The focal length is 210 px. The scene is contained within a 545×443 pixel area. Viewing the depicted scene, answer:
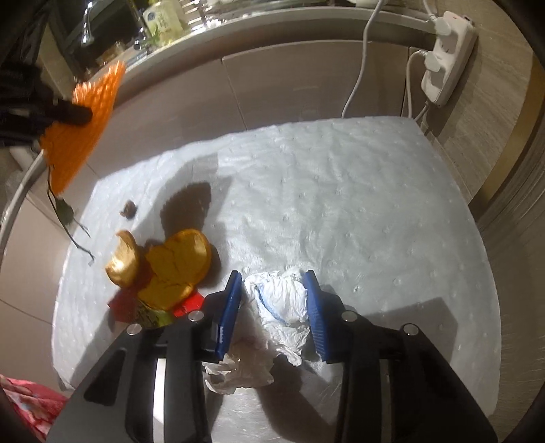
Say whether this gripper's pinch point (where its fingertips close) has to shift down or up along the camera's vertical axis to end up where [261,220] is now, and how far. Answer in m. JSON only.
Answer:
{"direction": "up", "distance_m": 0.040}

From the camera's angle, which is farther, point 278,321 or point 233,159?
point 233,159

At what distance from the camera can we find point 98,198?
0.956 ft

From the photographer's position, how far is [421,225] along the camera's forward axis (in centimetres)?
15.2

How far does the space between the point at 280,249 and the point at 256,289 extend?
58mm

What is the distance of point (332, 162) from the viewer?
8.16 inches

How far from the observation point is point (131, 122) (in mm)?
312

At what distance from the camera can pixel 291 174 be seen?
0.687 ft

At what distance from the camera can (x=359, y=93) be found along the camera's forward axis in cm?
27.6

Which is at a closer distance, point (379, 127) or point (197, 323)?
point (197, 323)

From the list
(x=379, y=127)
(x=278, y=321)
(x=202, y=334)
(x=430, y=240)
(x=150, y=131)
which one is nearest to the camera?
(x=202, y=334)

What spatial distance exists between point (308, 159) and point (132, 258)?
0.210 meters

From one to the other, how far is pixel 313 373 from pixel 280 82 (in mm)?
361

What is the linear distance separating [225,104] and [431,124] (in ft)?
1.236

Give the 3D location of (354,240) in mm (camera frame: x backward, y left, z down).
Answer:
(-160, -66, 13)

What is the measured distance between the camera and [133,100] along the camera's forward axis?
0.271 metres

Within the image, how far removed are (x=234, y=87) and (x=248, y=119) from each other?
0.228 ft

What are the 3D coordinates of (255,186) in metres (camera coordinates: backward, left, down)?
(-0.210, 0.017, -0.038)

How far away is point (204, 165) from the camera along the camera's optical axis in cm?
24.8

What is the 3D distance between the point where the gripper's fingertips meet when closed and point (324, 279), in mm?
43

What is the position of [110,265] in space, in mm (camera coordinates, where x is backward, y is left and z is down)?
(-181, 182, 47)

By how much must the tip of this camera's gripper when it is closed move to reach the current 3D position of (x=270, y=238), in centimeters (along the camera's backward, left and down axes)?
(-4.7, 0.3, -2.4)

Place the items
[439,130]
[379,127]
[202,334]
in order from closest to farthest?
1. [202,334]
2. [379,127]
3. [439,130]

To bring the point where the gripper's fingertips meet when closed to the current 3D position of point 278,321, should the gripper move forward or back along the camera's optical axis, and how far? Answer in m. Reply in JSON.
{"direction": "back", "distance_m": 0.021}

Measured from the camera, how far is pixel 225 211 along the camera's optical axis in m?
0.202

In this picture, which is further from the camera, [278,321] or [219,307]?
[278,321]

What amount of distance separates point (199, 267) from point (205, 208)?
2.76 inches
